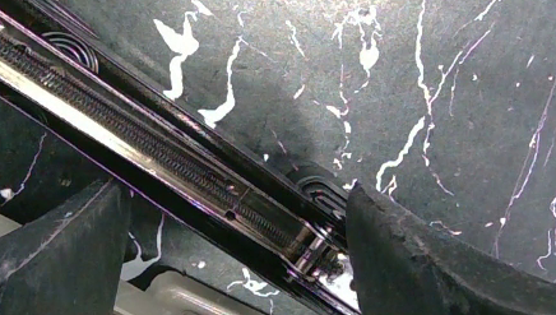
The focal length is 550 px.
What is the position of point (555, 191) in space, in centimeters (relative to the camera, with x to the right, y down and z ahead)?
(9.7, 1.2, 20.1)

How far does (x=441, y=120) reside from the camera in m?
0.180

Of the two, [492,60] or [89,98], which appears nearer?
[89,98]

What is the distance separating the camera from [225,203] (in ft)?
0.474

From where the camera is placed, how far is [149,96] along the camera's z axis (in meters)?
0.144

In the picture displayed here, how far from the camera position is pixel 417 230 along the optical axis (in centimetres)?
10.8

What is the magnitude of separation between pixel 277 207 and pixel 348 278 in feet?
0.096

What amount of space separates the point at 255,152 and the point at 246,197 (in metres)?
0.023

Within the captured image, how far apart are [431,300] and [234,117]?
0.090 meters

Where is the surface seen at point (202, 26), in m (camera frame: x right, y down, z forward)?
(-0.021, -0.036, 0.150)

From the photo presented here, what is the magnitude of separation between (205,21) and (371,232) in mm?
72

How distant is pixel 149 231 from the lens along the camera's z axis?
165mm

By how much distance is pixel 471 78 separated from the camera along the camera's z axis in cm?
17.8

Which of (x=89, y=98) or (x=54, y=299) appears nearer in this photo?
(x=54, y=299)

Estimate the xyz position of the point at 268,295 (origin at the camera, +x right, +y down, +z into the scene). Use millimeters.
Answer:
(-3, 45, 183)

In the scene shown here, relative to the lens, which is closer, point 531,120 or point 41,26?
point 41,26

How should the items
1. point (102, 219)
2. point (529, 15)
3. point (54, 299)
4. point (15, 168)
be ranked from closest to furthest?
point (54, 299) < point (102, 219) < point (15, 168) < point (529, 15)

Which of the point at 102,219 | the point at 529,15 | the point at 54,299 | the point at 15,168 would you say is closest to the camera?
the point at 54,299

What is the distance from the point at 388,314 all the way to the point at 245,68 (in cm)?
7.9

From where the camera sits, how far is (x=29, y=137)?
0.147 metres

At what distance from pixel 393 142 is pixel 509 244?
0.207 ft

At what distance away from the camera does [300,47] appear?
159 mm

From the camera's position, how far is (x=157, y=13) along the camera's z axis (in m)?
0.145
